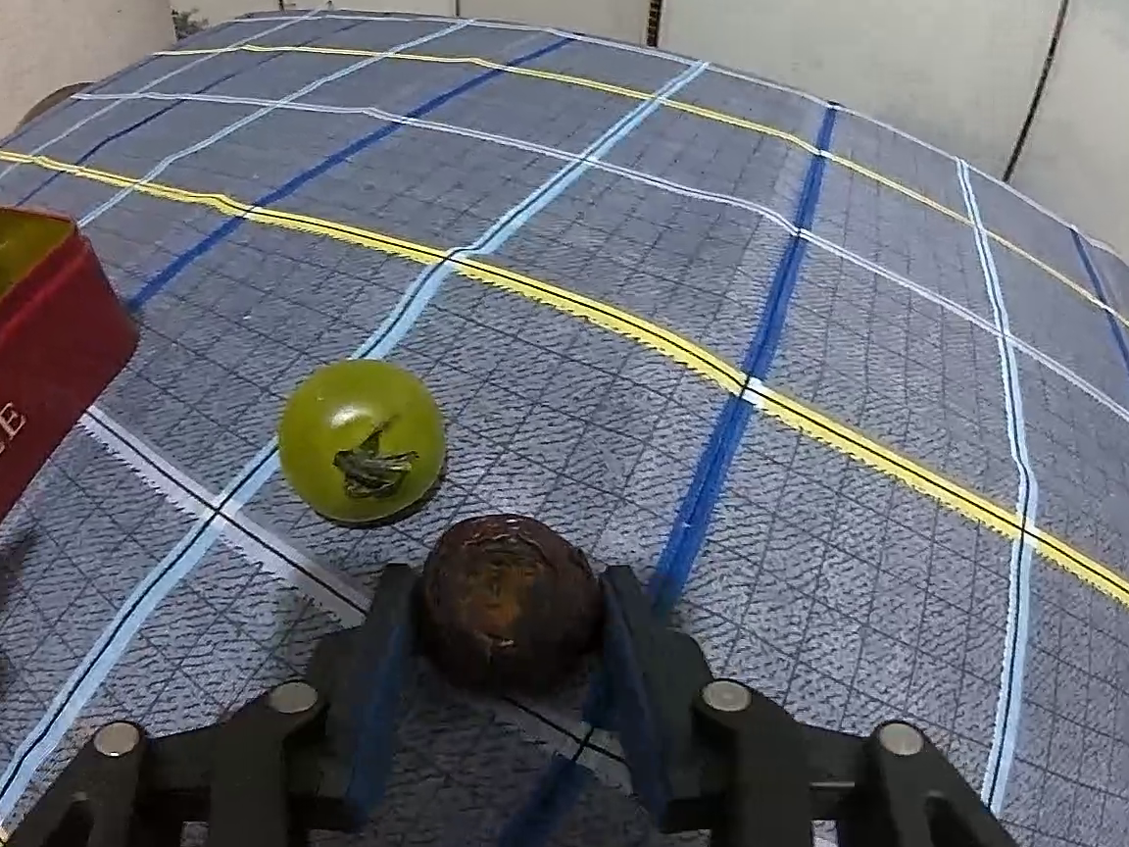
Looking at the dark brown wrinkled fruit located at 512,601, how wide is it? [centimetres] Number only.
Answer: 3.3
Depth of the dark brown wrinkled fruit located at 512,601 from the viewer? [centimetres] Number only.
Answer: 10.5
